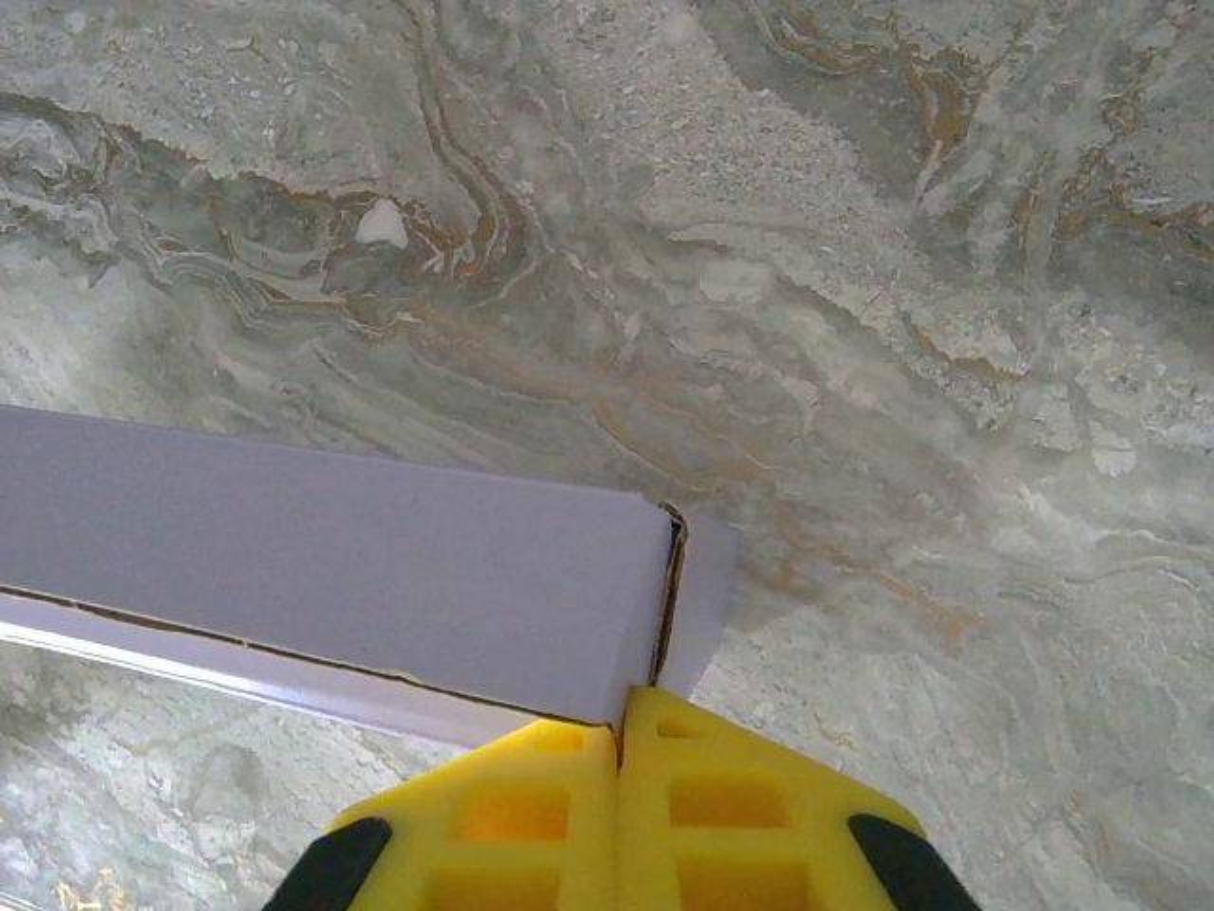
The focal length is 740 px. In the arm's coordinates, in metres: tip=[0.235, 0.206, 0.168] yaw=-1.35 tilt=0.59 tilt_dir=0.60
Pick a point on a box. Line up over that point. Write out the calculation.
Box: at (452, 606)
Going straight down, the gripper lands at: (729, 610)
Offset right in the picture ≈ -0.025 m
Offset up in the picture ≈ 0.016 m
Picture right, in the arm's axes = (cos(yaw), sin(yaw)) = (cos(-1.35), sin(-1.35)) = (0.219, -0.976)
Picture up, in the arm's axes = (-sin(yaw), cos(yaw)) = (0.976, 0.219)
Move = offset right * picture right + offset up * picture up = -0.025 * (0.219, -0.976) + 0.016 * (0.976, 0.219) = (0.010, 0.028) m
Target = tip + move = (0.235, 0.206) + (0.010, 0.028) = (0.245, 0.234) m
Length of the move = sqrt(0.010^2 + 0.028^2) = 0.030 m
Lined up to begin with (within 0.02 m)? 0.030 >= 0.02, so no
